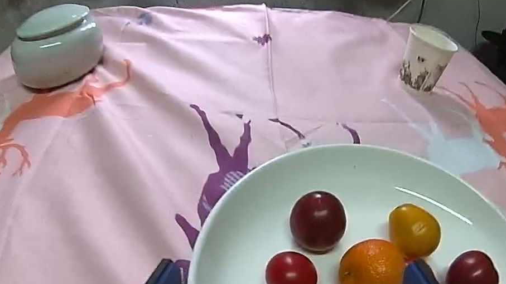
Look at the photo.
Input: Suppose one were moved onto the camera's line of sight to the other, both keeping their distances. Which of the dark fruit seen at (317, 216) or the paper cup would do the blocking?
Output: the dark fruit
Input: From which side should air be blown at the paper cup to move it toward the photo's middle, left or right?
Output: right
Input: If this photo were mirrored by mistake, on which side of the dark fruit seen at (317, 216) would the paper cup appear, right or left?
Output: left
